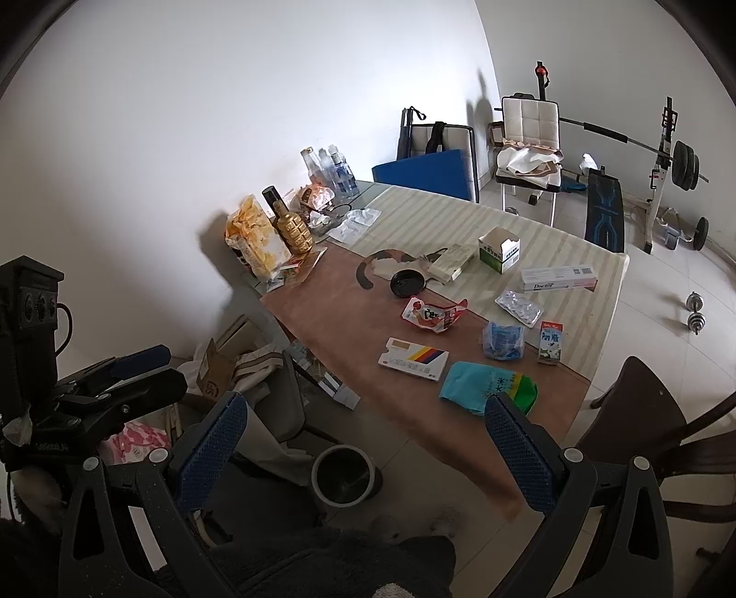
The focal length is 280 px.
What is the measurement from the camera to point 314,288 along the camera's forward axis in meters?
0.862

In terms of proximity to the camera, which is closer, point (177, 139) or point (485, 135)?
point (177, 139)

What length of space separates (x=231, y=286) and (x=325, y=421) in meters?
0.798

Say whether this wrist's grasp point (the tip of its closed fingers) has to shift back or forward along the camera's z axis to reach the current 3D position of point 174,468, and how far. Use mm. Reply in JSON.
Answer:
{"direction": "back", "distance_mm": 68}

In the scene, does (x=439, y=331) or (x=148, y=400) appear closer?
(x=148, y=400)

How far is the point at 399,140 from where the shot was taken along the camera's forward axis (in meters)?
1.337

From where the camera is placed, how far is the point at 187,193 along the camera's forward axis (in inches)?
31.40

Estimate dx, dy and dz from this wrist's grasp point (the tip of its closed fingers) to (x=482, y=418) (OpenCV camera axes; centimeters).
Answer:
(22.3, 16.7, 35.3)

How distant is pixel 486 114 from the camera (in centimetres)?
175.7

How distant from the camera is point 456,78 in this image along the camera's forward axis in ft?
4.467

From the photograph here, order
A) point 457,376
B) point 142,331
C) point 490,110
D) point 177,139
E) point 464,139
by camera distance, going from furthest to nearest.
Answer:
1. point 490,110
2. point 464,139
3. point 142,331
4. point 177,139
5. point 457,376

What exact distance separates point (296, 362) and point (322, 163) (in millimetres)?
900

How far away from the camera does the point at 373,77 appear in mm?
1026

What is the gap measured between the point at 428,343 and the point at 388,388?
13.5 cm

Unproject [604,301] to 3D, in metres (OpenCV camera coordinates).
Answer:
(0.587, -0.024, 0.513)

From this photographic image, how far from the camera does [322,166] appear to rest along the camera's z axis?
109.8 centimetres

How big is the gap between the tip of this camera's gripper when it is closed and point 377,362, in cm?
51.6

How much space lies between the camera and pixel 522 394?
1.464 feet

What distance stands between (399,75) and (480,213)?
978 millimetres

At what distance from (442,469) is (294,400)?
0.679 meters

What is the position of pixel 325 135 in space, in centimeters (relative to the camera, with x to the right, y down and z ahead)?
(-16.7, -75.8, 105.5)

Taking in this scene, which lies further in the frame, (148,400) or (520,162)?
(520,162)

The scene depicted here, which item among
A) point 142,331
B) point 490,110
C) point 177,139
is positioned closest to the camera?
point 177,139

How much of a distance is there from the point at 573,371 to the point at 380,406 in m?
0.423

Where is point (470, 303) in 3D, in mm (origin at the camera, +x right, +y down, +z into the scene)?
(253, -20, 649)

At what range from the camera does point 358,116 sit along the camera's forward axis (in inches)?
43.37

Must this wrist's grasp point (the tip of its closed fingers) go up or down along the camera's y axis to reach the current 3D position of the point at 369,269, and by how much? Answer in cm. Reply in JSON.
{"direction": "up", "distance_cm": 16.1}
